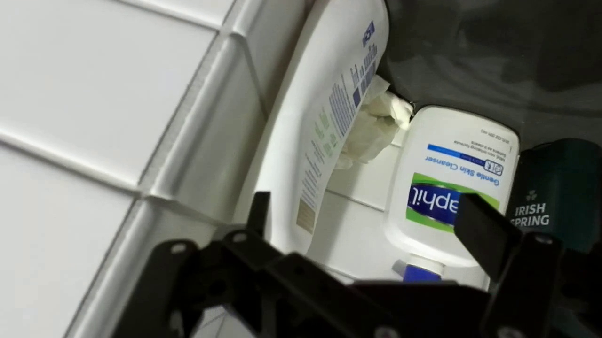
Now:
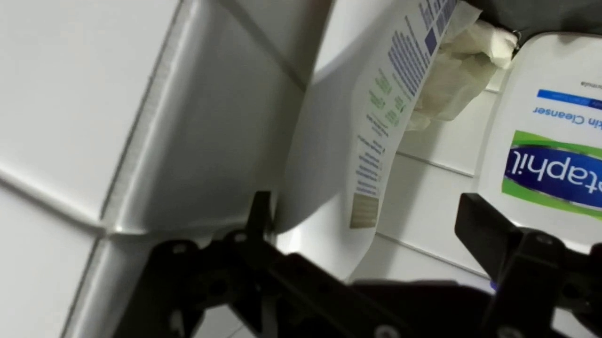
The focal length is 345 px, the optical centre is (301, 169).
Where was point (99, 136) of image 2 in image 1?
[142, 123]
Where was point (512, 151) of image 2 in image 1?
[412, 187]
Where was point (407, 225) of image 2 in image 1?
[333, 249]
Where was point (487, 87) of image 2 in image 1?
[392, 142]
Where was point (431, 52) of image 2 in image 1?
[356, 106]
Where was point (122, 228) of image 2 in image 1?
[156, 192]
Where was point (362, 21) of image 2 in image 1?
[319, 75]
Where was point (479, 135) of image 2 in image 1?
[387, 178]
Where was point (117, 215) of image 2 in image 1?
[153, 182]
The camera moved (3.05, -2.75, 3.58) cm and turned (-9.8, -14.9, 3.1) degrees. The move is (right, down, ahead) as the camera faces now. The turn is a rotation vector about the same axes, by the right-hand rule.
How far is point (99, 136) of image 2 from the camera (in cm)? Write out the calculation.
In image 1: (142, 123)
Lens distortion: small
Corrected for the turn = (142, 123) rotated by (9.8, 14.9, -3.1) degrees = (234, 73)
Parallax in x = 234 - 99 = 135 px
Pixels from centre = 234 - 301 = -67 px
Depth = (focal length * move right - pixels from centre * move ahead) / parallax = (345 * 3.05 - (-67) * 3.58) / 135 = (1052.25 - (-239.86)) / 135 = 1292.11 / 135 = 9.6 cm
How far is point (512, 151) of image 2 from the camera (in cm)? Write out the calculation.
In image 1: (412, 187)
Lens distortion: small
Corrected for the turn = (412, 187) rotated by (9.8, 14.9, -3.1) degrees = (524, 116)
Parallax in y = 116 - 151 = -35 px
Pixels from centre = 116 - 169 = -53 px
Depth = (focal length * move down - pixels from centre * move ahead) / parallax = (345 * (-2.75) - (-53) * 3.58) / (-35) = (-948.75 - (-189.74)) / (-35) = -759.01 / (-35) = 21.7 cm
